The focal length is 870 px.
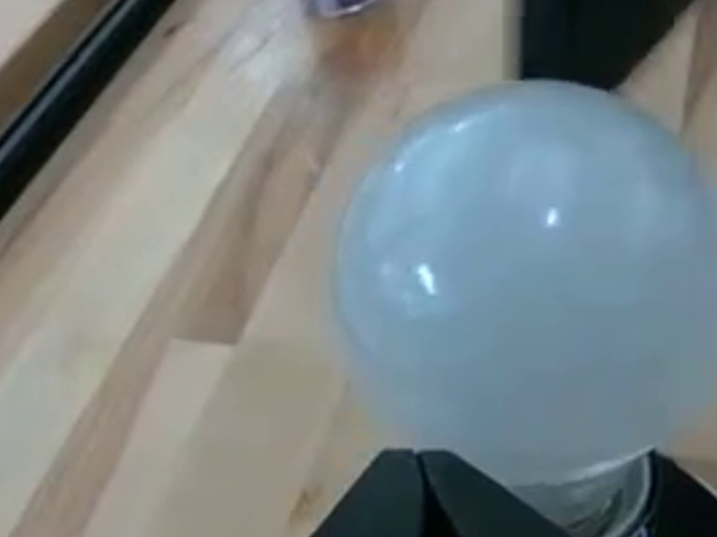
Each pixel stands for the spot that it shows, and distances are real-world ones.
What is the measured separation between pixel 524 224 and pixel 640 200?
18mm

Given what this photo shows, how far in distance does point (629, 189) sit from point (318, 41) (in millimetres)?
336

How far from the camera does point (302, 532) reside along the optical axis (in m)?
0.253

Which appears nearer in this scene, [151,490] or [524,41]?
[524,41]

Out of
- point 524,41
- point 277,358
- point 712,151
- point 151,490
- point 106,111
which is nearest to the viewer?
point 524,41

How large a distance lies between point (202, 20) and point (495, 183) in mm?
395

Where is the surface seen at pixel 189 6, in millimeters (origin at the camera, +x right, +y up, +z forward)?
(-97, 148, 504)

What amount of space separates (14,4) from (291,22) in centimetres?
19.8

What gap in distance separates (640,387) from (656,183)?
0.031 metres

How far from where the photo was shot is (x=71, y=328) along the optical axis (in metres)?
0.337

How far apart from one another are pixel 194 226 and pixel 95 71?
0.476ft

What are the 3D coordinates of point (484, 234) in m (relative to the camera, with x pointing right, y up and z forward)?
(0.018, 0.005, 0.128)

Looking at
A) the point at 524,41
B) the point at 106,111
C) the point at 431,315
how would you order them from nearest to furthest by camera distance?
1. the point at 431,315
2. the point at 524,41
3. the point at 106,111

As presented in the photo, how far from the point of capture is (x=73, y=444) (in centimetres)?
29.6

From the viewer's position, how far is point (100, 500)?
0.277m

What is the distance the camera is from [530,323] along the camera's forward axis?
125mm

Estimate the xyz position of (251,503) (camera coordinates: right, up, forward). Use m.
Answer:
(-0.033, -0.073, 0.263)

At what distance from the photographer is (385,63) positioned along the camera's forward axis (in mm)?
418

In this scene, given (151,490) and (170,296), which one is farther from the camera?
(170,296)

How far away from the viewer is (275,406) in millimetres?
288

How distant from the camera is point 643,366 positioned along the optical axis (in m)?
0.130

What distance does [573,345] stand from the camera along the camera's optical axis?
0.126 metres
